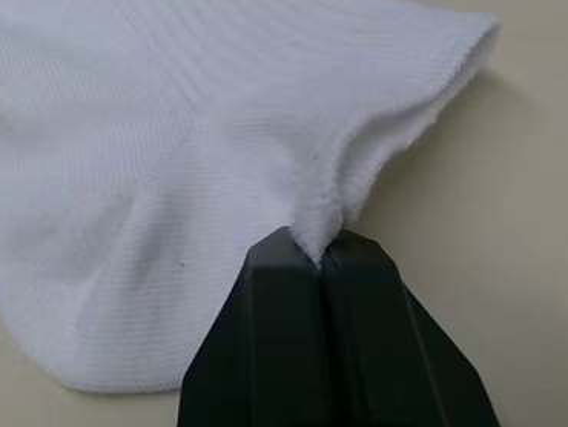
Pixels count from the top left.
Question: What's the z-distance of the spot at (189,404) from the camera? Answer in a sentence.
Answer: The photo places the spot at (189,404) at a depth of 0.06 m.

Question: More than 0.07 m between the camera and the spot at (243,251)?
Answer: Yes.

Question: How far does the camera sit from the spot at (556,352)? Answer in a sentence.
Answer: The spot at (556,352) is at a depth of 0.10 m.

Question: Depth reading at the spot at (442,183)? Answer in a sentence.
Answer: Looking through the camera, the spot at (442,183) is about 0.11 m away.

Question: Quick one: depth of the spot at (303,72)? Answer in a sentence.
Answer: In this image, the depth of the spot at (303,72) is roughly 0.11 m.

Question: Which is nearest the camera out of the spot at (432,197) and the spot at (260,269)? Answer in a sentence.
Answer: Between the spot at (260,269) and the spot at (432,197), the nearer to the camera turns out to be the spot at (260,269).

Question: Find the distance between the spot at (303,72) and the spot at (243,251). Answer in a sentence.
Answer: Measured point to point, the spot at (303,72) and the spot at (243,251) are 0.04 m apart.

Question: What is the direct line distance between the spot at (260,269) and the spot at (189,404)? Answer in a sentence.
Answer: The spot at (260,269) and the spot at (189,404) sit about 0.02 m from each other.

